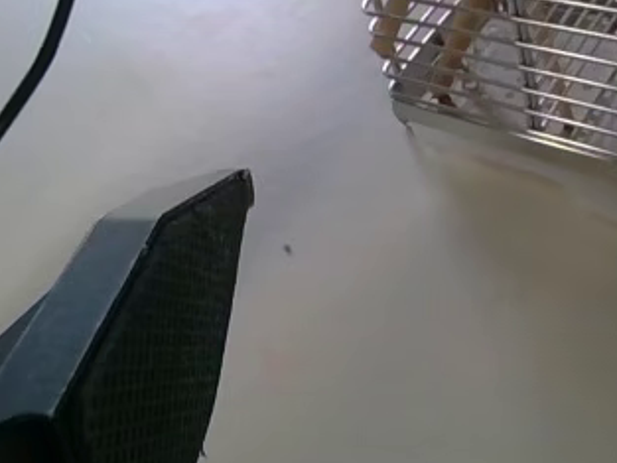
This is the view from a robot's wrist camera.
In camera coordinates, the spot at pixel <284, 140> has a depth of three hundred forty-seven millimetres.
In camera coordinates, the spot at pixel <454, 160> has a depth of three hundred nine millimetres.
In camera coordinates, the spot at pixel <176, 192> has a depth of ninety-one millimetres.
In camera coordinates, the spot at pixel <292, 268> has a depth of three hundred millimetres.
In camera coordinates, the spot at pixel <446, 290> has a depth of two hundred seventy-one millimetres.
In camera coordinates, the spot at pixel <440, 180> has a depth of three hundred five millimetres.
